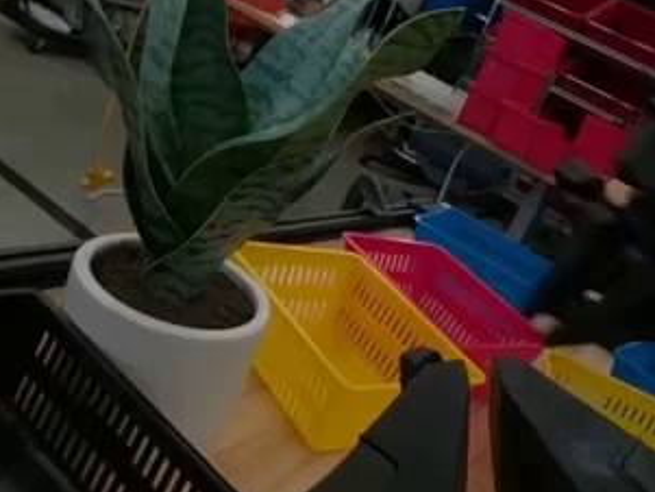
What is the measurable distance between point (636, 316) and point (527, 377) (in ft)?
1.131

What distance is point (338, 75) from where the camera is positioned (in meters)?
0.301

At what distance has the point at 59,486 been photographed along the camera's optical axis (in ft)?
0.998

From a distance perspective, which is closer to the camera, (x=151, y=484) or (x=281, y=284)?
(x=151, y=484)

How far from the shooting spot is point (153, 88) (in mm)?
290

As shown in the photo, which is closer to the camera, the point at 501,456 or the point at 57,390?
the point at 501,456

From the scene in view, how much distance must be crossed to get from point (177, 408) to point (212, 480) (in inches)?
2.65

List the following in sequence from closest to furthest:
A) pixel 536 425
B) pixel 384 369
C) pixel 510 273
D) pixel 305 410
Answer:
pixel 536 425 < pixel 305 410 < pixel 384 369 < pixel 510 273

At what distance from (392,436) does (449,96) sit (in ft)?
7.978

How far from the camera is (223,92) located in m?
0.284

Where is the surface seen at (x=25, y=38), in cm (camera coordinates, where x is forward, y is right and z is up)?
(383.4, -151.6, 105.4)

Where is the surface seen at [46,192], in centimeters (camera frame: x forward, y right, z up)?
(234.6, -86.8, 16.5)

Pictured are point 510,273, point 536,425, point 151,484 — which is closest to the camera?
point 536,425

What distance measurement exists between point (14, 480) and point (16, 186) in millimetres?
2190

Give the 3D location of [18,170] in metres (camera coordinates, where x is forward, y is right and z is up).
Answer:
(2.412, -0.978, 0.239)

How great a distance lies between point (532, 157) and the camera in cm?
213.0

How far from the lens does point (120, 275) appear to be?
32.0 centimetres

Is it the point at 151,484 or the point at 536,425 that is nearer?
the point at 536,425

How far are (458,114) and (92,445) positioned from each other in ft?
6.723

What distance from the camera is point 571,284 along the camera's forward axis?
43.1 centimetres

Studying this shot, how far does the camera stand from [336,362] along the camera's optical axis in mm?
485

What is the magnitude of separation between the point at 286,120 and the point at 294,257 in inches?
8.10

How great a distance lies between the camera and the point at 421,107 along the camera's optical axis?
7.494ft
